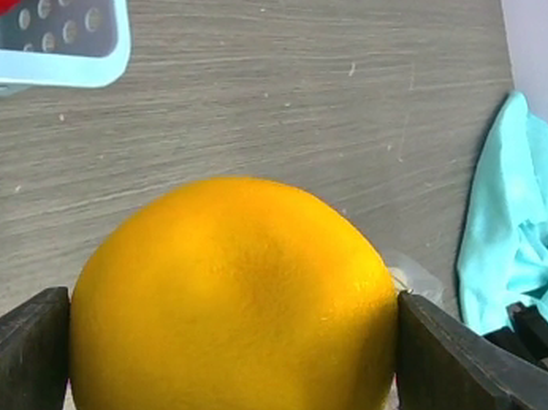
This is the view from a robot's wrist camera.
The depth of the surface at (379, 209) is 19.7 inches.
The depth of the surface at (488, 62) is 27.3 inches.
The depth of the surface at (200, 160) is 14.3 inches.
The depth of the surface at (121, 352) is 4.7 inches.
